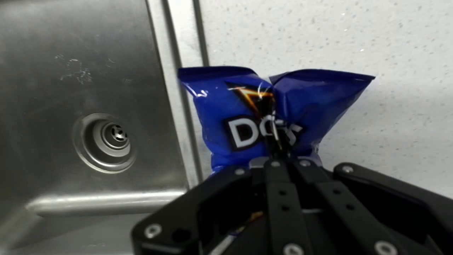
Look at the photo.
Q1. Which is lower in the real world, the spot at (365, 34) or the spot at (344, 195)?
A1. the spot at (365, 34)

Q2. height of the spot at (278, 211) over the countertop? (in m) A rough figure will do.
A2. 0.20 metres

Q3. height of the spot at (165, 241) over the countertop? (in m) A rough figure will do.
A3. 0.21 metres

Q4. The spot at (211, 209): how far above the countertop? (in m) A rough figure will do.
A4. 0.19 metres

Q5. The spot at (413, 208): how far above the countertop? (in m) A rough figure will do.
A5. 0.19 metres

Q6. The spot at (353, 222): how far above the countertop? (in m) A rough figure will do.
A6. 0.20 metres

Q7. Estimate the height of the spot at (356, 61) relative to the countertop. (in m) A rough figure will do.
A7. 0.00 metres

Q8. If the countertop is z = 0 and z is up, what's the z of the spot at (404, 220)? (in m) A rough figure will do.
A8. 0.18 metres

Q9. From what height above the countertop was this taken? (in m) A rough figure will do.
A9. 0.27 metres

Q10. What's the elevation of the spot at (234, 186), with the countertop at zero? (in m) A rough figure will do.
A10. 0.18 metres

